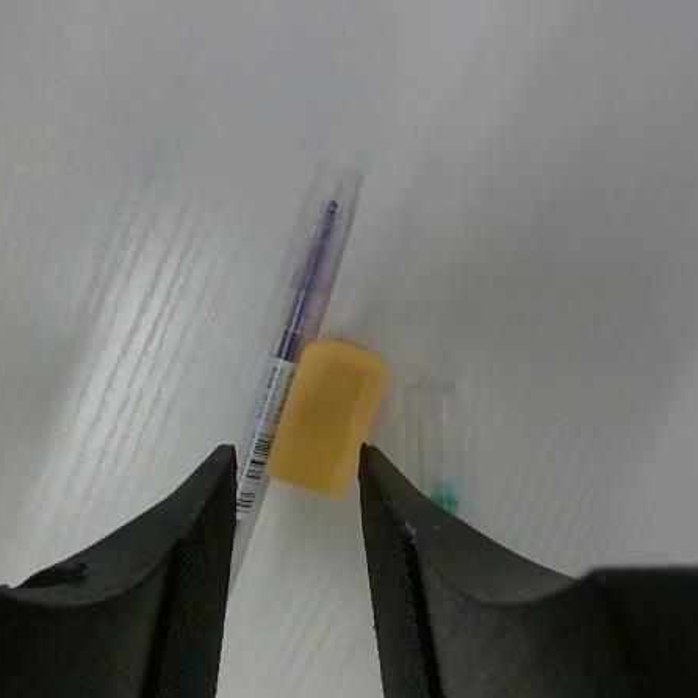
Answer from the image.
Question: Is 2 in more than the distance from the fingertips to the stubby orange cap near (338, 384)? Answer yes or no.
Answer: yes

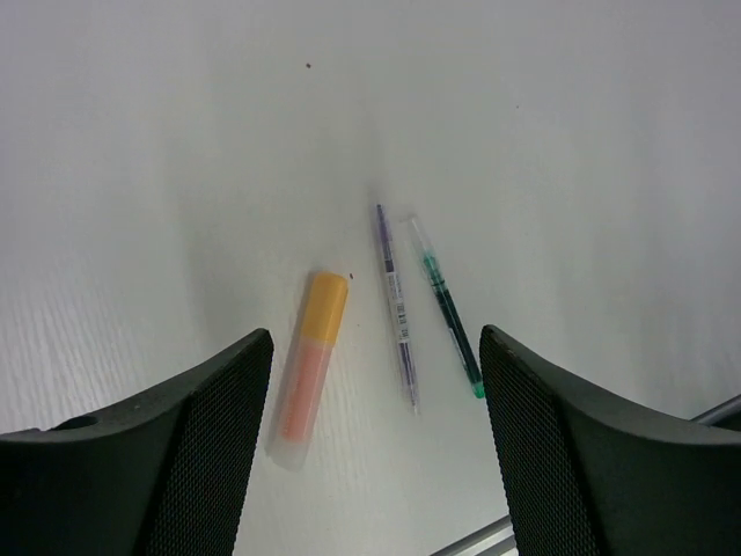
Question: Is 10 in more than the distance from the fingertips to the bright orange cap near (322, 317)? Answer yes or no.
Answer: yes

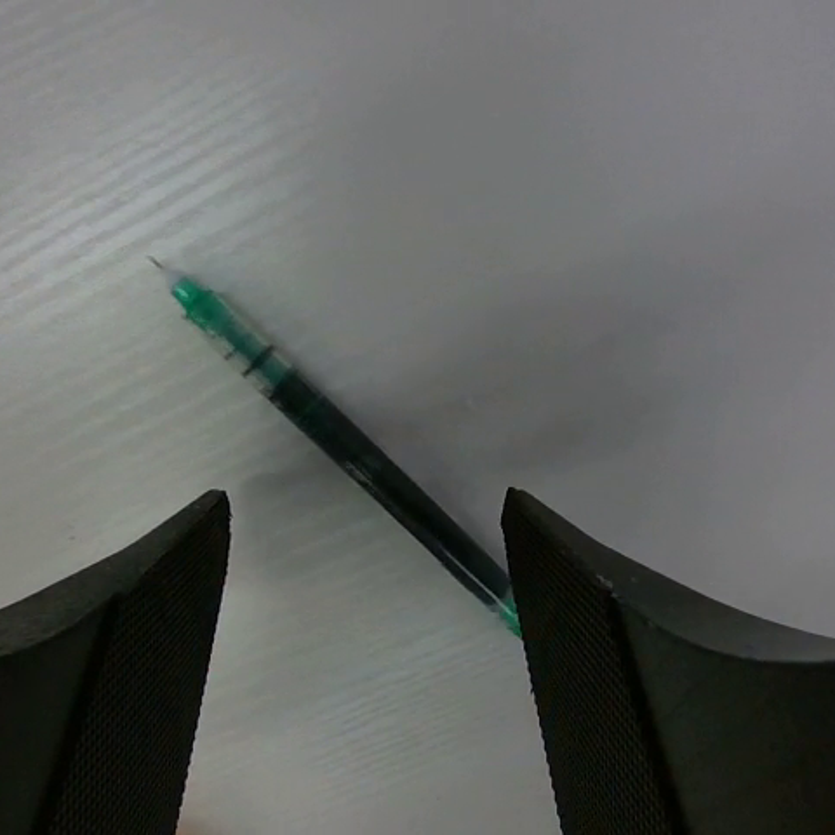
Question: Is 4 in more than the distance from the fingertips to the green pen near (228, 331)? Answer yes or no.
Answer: yes

